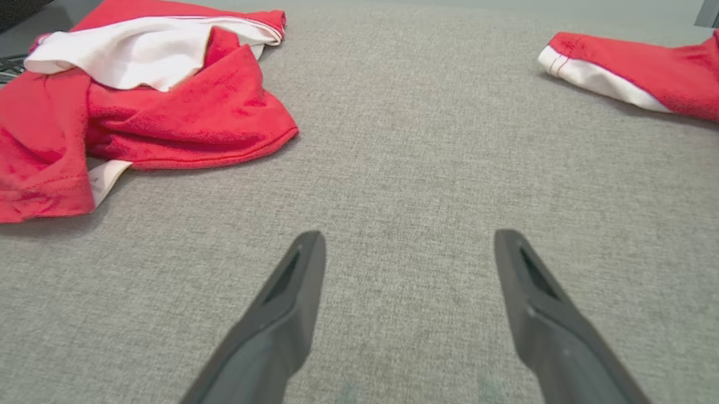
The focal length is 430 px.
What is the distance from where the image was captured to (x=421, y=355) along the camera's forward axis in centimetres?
14.8

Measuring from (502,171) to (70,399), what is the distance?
196mm

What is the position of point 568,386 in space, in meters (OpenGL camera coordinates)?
(0.032, -0.029, -0.062)

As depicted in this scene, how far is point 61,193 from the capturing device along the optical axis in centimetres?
20.0

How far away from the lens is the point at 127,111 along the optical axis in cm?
23.1

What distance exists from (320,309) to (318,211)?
5.0cm

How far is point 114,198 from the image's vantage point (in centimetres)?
22.4

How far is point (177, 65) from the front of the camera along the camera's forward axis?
267 millimetres

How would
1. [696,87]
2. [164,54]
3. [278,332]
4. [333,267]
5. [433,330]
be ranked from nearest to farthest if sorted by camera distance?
[278,332], [433,330], [333,267], [696,87], [164,54]

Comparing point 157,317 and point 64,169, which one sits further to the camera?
point 64,169

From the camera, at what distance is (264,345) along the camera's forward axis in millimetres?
74

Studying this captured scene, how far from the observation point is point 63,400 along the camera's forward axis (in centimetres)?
15.9

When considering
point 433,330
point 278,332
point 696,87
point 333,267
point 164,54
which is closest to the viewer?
point 278,332

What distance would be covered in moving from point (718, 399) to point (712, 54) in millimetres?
204

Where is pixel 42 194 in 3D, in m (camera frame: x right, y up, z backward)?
(-0.137, 0.003, -0.201)

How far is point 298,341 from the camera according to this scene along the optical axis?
82 millimetres

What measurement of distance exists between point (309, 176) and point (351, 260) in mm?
57

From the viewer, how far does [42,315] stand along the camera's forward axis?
18.4 cm

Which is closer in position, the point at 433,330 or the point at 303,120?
the point at 433,330

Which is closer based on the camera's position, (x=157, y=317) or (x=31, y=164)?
(x=157, y=317)

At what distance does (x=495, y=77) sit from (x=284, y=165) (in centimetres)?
14.9

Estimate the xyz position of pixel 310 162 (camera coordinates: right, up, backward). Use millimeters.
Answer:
(-25, 20, -223)

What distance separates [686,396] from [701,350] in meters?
0.019
